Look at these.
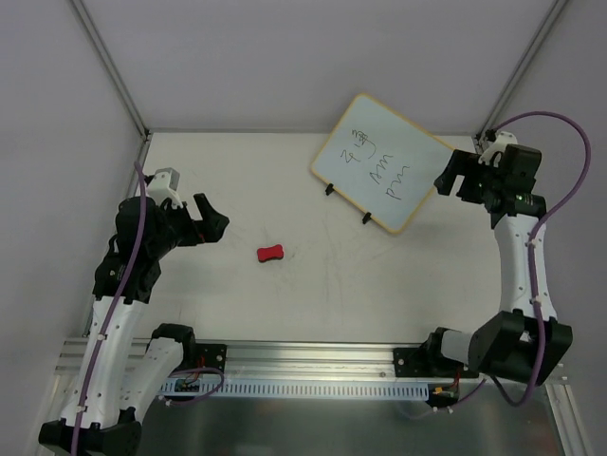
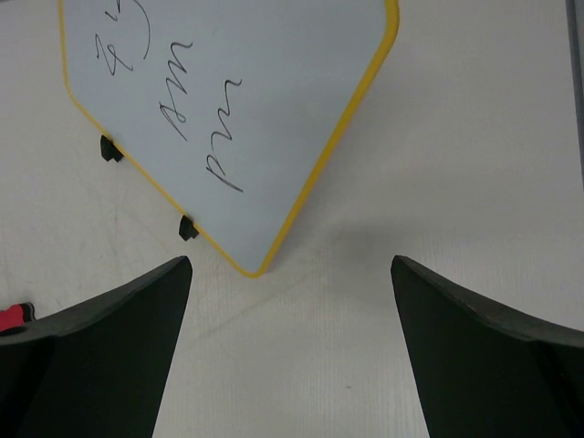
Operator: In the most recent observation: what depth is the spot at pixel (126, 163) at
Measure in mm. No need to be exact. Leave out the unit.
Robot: 443
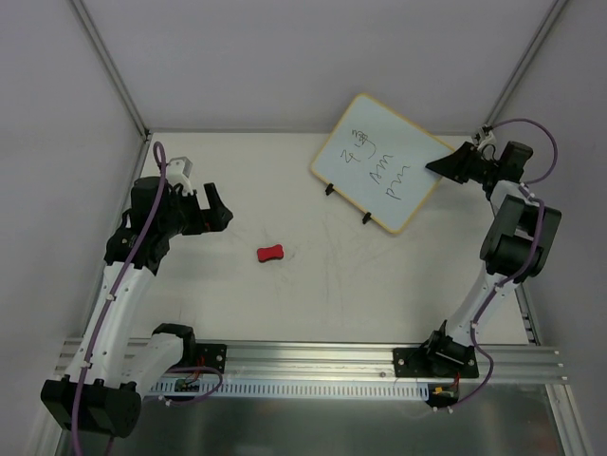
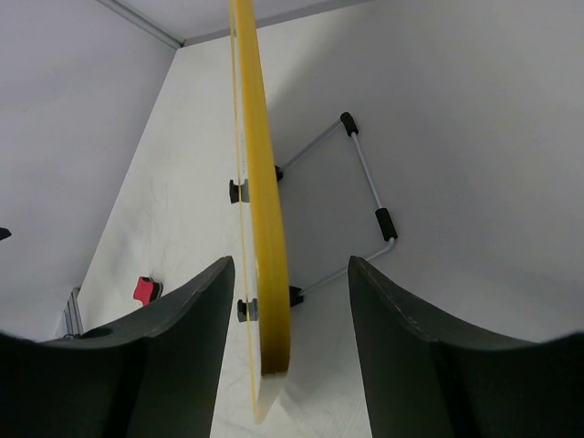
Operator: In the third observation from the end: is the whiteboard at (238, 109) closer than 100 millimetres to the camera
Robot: no
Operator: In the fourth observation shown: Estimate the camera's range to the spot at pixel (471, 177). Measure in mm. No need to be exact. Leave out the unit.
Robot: 243
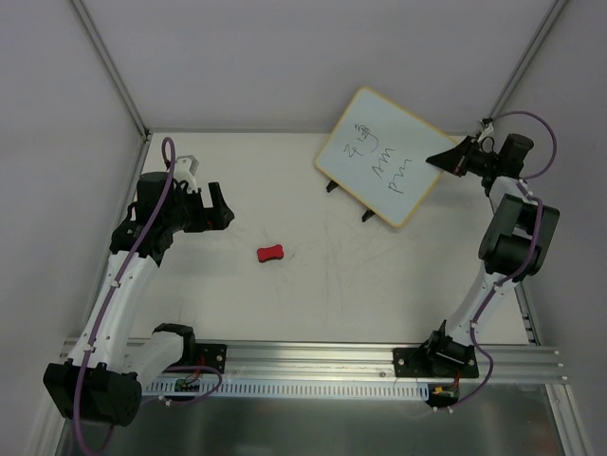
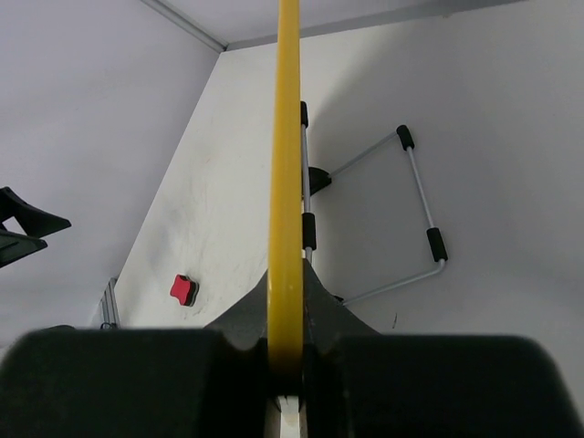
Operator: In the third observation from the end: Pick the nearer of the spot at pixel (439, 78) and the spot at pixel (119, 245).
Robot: spot at pixel (439, 78)
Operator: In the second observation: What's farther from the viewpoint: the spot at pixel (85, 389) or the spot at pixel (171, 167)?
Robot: spot at pixel (171, 167)
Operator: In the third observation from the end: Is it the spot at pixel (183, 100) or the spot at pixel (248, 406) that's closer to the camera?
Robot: spot at pixel (248, 406)
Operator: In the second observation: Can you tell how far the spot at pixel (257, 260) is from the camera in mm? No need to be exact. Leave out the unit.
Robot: 345
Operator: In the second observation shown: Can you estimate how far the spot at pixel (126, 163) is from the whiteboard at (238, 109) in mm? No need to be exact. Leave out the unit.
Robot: 231
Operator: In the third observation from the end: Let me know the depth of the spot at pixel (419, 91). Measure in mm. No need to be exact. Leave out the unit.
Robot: 295
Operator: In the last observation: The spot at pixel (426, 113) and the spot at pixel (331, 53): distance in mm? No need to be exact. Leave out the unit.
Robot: 227
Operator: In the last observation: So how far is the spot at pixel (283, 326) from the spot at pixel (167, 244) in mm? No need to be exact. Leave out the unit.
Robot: 736
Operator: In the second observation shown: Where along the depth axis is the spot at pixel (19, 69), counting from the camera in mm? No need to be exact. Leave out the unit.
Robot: 502
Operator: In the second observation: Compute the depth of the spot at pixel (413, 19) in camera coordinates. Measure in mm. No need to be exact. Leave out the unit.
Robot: 368
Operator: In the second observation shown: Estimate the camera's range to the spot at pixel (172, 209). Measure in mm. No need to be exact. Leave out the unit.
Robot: 422
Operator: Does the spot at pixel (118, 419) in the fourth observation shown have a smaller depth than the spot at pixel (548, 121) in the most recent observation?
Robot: yes
